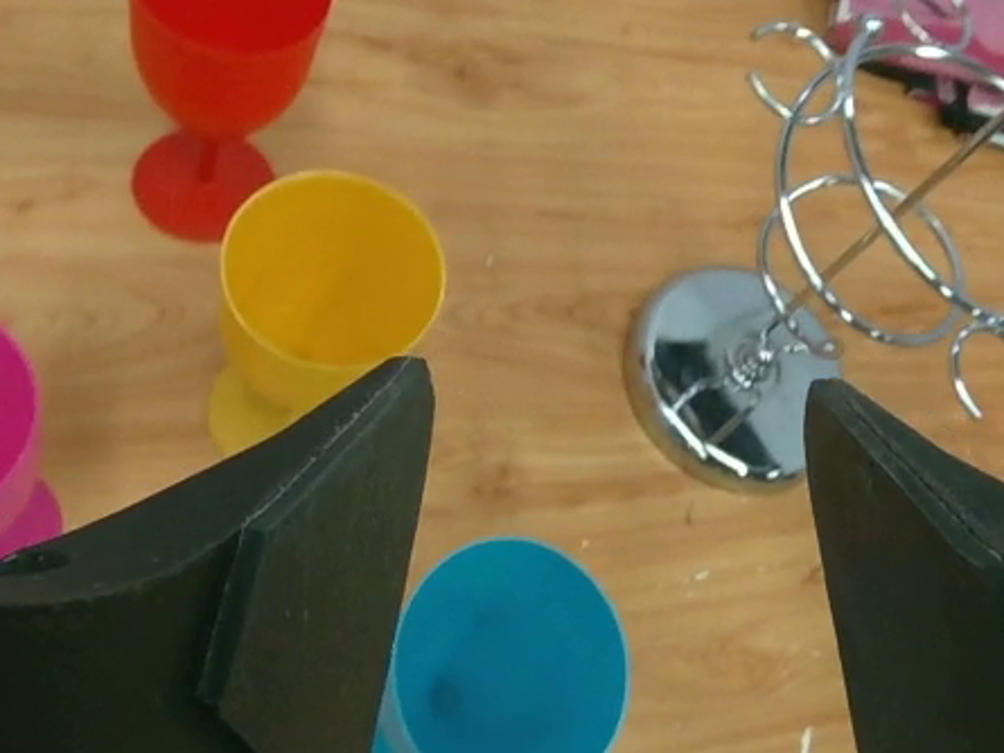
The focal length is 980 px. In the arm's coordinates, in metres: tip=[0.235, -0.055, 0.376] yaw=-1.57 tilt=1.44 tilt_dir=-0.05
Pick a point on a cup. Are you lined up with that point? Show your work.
Cup: pixel (504, 704)
Spot straight below the gripper: (326, 696)
Offset right in the picture ≈ 0.064 m
Offset up in the picture ≈ -0.008 m
Picture right, in the arm's axes = (cos(yaw), sin(yaw)) = (cos(-1.57), sin(-1.57)) = (0.001, -1.000)
Picture up, in the arm's axes = (-sin(yaw), cos(yaw)) = (1.000, 0.001)
Move = offset right · picture right + offset up · picture up = 0.064 · (0.001, -1.000) + (-0.008) · (1.000, 0.001) = (-0.008, -0.064) m
New position = tip + move = (0.235, -0.055) + (-0.008, -0.064) = (0.227, -0.119) m
Distance to move = √((-0.008)² + (-0.064)²) = 0.064 m
Lined up (within 0.02 m)? 0.064 ≥ 0.02, so no
